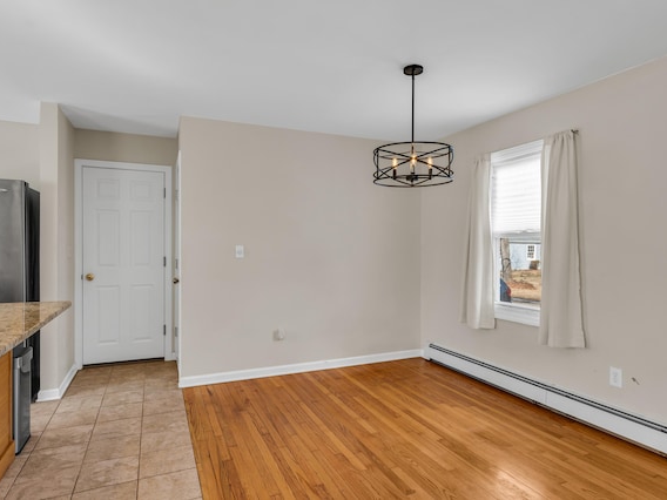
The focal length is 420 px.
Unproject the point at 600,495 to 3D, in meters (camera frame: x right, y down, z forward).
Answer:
(1.38, 1.27, 2.14)

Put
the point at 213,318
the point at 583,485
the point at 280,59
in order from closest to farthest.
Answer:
the point at 583,485, the point at 280,59, the point at 213,318

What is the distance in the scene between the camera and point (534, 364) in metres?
3.47

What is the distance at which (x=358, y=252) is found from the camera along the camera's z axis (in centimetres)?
460

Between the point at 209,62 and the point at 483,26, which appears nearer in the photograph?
the point at 483,26

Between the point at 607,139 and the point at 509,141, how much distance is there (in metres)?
0.91

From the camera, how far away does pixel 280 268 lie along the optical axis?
4.26 meters

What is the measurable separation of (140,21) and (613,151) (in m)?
3.09

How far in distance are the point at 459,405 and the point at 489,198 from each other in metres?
1.87

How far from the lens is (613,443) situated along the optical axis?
271cm

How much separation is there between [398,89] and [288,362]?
2.76 metres

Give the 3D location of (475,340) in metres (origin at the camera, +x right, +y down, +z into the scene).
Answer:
(1.40, 0.90, 4.13)

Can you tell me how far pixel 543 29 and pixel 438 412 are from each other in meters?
2.69

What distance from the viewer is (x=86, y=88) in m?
3.24

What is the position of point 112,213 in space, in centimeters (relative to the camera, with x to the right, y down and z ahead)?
(-235, -39, 453)

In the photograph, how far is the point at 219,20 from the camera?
2261 mm

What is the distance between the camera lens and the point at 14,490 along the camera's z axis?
2273mm

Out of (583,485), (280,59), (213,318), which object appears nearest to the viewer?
(583,485)

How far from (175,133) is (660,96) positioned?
165 inches

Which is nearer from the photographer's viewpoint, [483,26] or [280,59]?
[483,26]

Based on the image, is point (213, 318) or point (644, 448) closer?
point (644, 448)

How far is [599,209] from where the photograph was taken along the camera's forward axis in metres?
2.96

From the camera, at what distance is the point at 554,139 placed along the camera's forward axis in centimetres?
321
